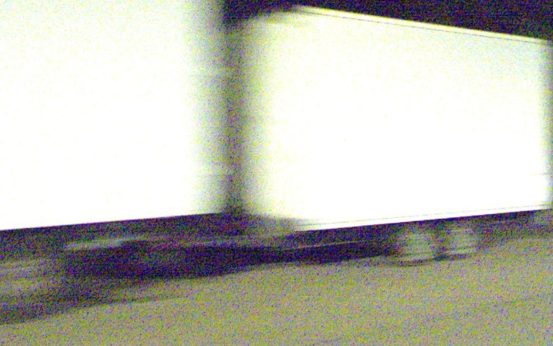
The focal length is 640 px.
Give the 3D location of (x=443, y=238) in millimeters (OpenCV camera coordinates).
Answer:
(1999, 750, 8113)

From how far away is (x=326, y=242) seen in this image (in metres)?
8.69

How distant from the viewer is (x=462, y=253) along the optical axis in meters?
8.20

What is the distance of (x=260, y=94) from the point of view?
689cm

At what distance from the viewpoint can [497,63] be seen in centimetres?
840

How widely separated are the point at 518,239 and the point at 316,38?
4699 mm

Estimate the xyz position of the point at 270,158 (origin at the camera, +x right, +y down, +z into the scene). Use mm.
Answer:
(-83, -151, 6857)

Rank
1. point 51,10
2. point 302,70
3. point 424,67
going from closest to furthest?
point 51,10
point 302,70
point 424,67

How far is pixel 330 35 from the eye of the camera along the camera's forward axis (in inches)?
261

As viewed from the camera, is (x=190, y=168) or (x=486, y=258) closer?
(x=190, y=168)

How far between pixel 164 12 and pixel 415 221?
158 inches

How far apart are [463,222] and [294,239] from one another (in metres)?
2.53

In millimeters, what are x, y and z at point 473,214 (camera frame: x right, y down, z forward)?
(2442, 485, 8415)

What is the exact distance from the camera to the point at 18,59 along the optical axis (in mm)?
4719

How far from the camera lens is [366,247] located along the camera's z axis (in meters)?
8.47

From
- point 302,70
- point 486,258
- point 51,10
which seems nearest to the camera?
point 51,10

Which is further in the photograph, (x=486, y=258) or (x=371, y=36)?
(x=486, y=258)

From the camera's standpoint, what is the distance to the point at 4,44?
465cm

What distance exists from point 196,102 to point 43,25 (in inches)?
59.8

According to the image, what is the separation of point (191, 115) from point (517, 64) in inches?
195

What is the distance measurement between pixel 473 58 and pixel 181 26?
13.6 ft

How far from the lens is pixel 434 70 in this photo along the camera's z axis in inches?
302
